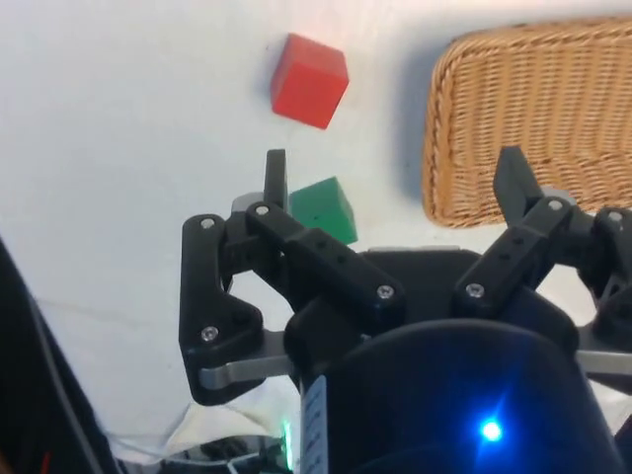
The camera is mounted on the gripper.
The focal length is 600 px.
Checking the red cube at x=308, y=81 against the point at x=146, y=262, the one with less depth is the red cube at x=308, y=81.
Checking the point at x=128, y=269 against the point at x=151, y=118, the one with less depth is the point at x=151, y=118.
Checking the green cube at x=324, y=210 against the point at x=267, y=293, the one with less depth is the green cube at x=324, y=210.
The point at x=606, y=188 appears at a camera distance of 23.8 inches.
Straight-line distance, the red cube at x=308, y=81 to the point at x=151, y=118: 6.3 inches.
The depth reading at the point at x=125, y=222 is 24.4 inches.
